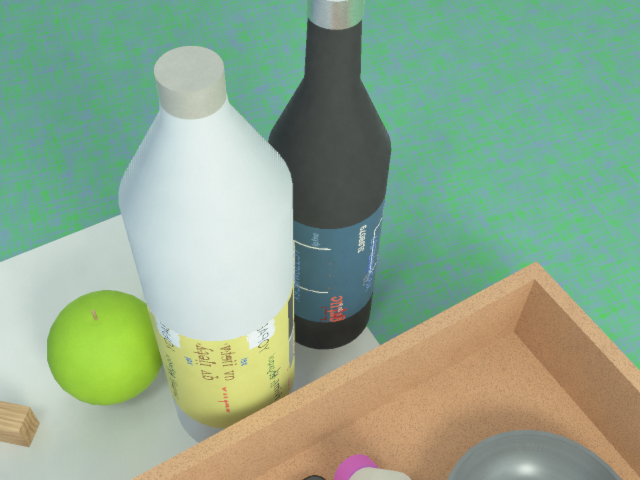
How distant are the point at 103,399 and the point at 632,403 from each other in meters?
0.35

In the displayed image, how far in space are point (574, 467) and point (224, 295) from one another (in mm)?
288

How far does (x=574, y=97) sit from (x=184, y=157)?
0.55 m

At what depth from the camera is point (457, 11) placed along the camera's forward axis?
0.88 metres

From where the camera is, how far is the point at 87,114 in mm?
771

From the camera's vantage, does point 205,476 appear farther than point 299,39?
No

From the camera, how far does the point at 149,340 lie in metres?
0.55

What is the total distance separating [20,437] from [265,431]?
180mm

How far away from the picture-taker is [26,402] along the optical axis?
0.59 m

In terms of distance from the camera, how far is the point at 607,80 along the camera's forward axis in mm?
816

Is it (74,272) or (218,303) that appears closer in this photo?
(218,303)

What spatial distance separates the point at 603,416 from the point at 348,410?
0.593ft

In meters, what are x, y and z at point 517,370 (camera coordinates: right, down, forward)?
(0.149, 0.099, 0.606)

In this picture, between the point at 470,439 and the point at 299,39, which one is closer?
the point at 470,439

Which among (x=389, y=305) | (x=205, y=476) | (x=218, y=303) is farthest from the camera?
(x=389, y=305)

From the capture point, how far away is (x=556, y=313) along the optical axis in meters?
0.56

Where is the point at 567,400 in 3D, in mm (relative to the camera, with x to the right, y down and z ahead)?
(183, 118, 592)

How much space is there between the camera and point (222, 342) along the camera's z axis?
1.458 ft

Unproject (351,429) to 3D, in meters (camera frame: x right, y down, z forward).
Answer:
(0.023, 0.136, 0.575)

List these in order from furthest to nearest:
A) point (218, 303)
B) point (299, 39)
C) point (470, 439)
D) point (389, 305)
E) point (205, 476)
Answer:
point (299, 39) → point (389, 305) → point (470, 439) → point (205, 476) → point (218, 303)

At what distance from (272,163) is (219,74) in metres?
0.06

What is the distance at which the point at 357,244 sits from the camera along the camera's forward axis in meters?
0.52

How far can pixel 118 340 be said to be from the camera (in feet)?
1.76
